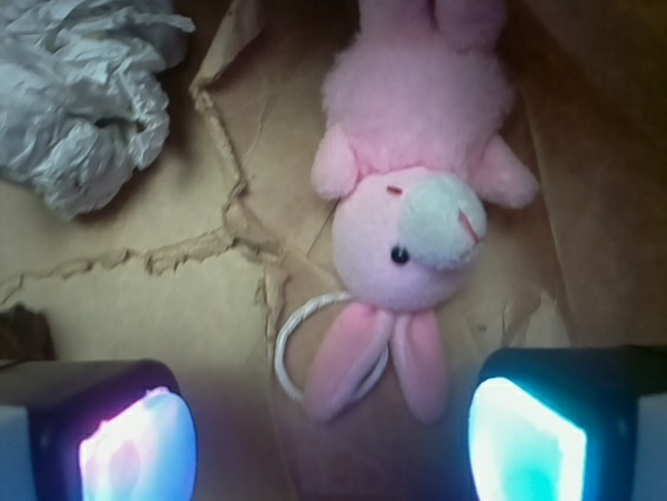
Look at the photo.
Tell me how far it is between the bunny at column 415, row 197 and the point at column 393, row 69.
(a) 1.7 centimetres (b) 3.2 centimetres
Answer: b
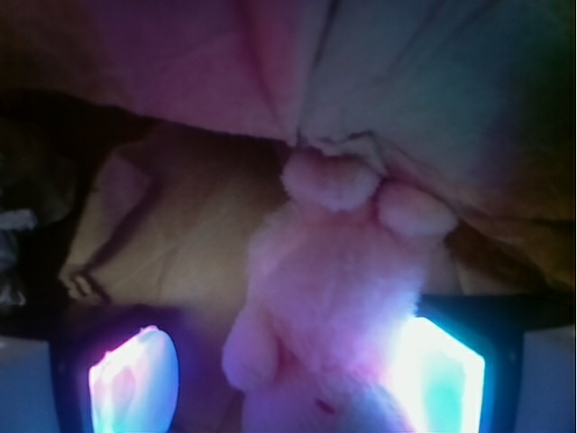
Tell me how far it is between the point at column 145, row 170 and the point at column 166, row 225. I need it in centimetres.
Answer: 1.3 centimetres
